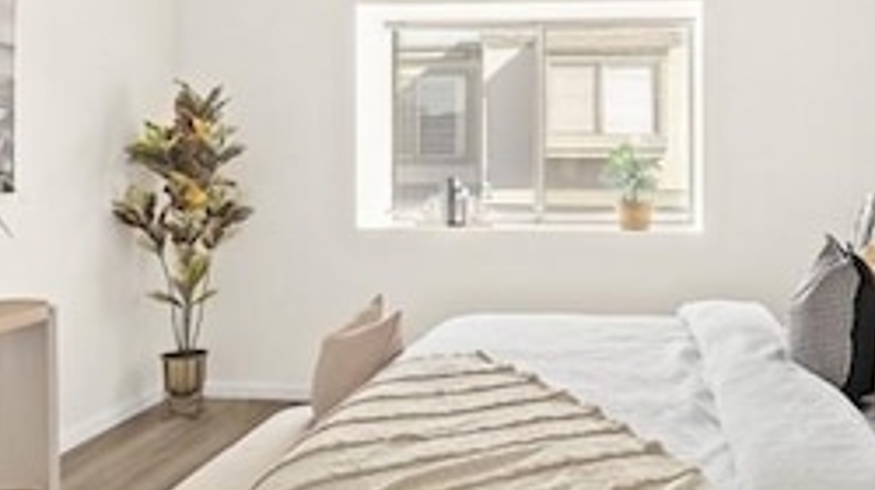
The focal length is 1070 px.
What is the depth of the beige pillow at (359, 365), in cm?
283.4
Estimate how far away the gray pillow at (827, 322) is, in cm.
245.7
